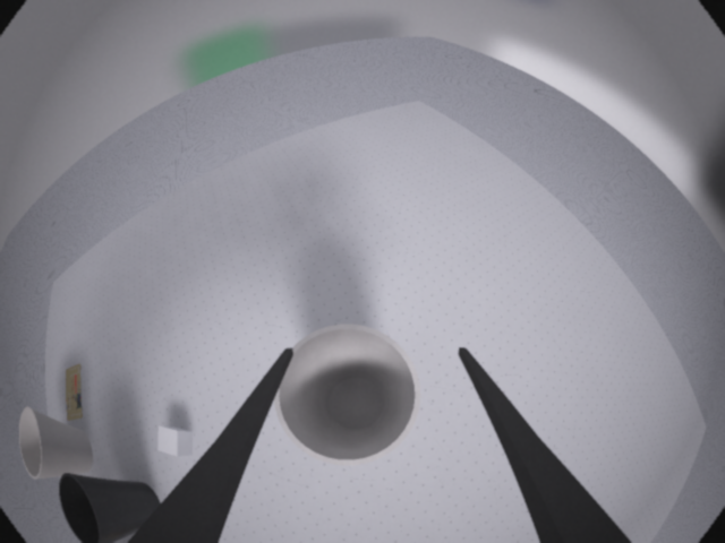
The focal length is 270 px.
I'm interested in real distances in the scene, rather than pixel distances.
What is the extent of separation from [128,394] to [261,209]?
312 millimetres

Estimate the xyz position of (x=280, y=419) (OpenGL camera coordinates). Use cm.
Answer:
(-4.4, -7.9, -12.3)

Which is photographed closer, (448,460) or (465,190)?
(448,460)

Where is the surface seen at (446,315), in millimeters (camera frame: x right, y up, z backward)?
(88, -46, -269)

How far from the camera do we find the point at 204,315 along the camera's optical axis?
274 millimetres

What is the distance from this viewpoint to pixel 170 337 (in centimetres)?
25.8

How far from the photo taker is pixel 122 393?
0.216 m

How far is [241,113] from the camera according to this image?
1.838 metres

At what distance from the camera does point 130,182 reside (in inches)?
58.38

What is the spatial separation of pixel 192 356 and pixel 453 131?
0.565 m

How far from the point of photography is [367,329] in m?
0.150

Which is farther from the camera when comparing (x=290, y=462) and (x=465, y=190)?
(x=465, y=190)

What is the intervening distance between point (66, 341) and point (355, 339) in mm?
512

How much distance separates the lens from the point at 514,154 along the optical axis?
4.705 ft

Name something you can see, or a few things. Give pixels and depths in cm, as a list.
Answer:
- cube (175, 441): 17.5 cm
- card (78, 377): 21.5 cm

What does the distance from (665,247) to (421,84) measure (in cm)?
249.8

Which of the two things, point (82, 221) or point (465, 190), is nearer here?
point (465, 190)

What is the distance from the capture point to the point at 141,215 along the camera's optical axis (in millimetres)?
374
